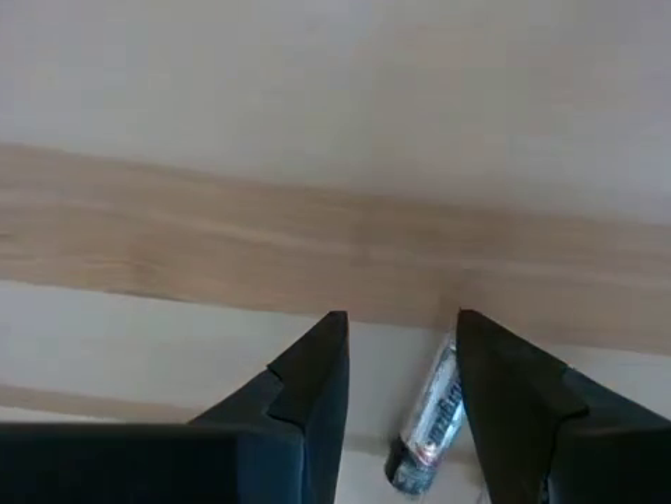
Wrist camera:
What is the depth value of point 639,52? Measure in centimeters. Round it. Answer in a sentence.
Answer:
Relative to the camera, point 639,52 sits at a depth of 11 centimeters.
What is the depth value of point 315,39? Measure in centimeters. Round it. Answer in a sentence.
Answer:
Relative to the camera, point 315,39 sits at a depth of 11 centimeters.
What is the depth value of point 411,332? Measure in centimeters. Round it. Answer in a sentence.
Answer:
Relative to the camera, point 411,332 sits at a depth of 13 centimeters.
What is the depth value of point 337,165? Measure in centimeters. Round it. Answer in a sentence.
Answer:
Relative to the camera, point 337,165 sits at a depth of 12 centimeters.
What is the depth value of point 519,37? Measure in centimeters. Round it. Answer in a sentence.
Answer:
Relative to the camera, point 519,37 sits at a depth of 11 centimeters.
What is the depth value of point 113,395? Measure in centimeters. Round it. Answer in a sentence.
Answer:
Relative to the camera, point 113,395 sits at a depth of 15 centimeters.
